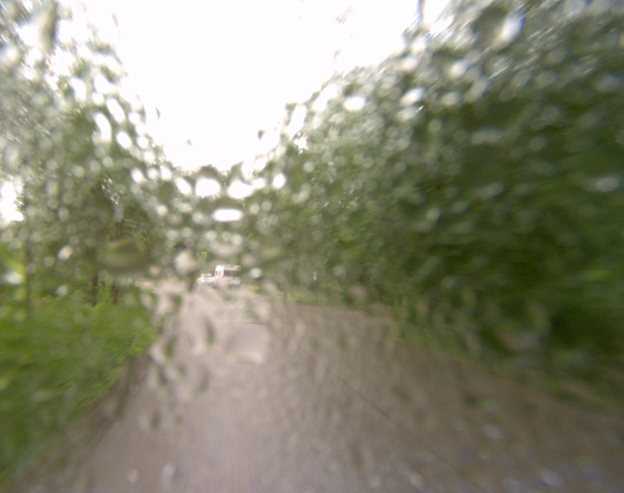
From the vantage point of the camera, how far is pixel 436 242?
8155 mm

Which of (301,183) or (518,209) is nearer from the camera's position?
(518,209)

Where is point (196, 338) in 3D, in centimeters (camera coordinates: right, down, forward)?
(-326, 255, 1187)

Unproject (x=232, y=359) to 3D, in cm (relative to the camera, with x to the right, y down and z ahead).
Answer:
(-167, 233, 894)

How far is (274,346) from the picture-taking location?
1065 cm

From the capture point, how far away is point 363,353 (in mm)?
9900

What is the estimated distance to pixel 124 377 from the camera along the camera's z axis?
8.08 metres

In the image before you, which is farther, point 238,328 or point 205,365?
point 238,328

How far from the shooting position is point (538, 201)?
5.87 metres

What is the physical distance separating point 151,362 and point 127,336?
2149mm

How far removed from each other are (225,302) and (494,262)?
1959 cm

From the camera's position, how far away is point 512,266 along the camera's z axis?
7.18 metres

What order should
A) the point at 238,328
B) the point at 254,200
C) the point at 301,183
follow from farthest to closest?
the point at 254,200
the point at 301,183
the point at 238,328

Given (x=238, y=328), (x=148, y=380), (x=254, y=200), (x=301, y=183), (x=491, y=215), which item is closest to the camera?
(x=148, y=380)

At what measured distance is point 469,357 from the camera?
8.06 meters

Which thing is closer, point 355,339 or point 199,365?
point 199,365

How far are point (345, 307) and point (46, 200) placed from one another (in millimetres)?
15809

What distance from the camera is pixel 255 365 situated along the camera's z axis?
327 inches

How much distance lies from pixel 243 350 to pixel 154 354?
220 cm

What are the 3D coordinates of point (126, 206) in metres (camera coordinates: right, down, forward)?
(-4.88, -1.07, 11.00)

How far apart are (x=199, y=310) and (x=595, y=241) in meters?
17.2

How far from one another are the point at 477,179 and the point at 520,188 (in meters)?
0.96

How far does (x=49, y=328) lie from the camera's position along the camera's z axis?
305 inches
